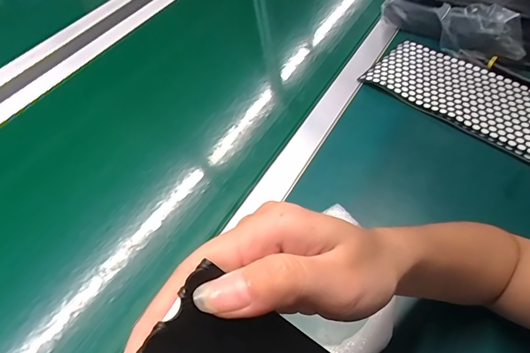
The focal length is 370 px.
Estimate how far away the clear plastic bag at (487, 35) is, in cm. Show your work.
Endpoints: (441, 29), (522, 33)
Actual size ≈ 12.6 cm
Size in pixels = √((522 − 441)² + (33 − 29)²) = 81 px
Distance from the camera = focal length × actual size ÷ size in pixels = 370 × 12.6 ÷ 81 = 57.6 cm
